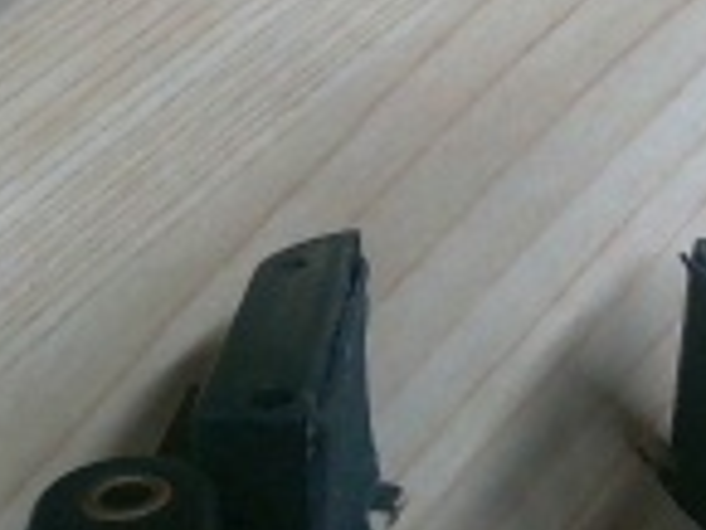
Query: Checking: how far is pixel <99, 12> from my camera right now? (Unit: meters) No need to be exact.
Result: 0.14 m
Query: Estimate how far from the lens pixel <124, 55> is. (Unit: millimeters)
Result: 133 mm
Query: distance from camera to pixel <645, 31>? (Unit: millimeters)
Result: 134 mm
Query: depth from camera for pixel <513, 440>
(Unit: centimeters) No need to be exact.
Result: 11 cm
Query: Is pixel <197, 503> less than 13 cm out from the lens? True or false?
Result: True
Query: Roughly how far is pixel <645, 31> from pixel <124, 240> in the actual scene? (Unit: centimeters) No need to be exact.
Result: 7 cm
